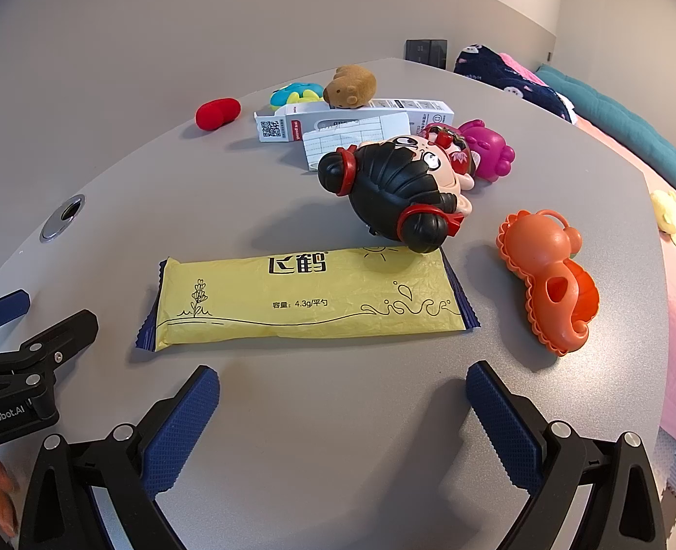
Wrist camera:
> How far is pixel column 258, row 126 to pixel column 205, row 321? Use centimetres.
17.5 cm.
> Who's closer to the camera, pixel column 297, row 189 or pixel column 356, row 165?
Pixel column 356, row 165.
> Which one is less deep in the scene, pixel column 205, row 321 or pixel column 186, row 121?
Pixel column 205, row 321.
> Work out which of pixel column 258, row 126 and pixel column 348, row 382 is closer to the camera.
Pixel column 348, row 382.
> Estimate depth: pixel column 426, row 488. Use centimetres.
8.4 cm.
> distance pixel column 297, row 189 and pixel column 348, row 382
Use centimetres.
12.6 cm.
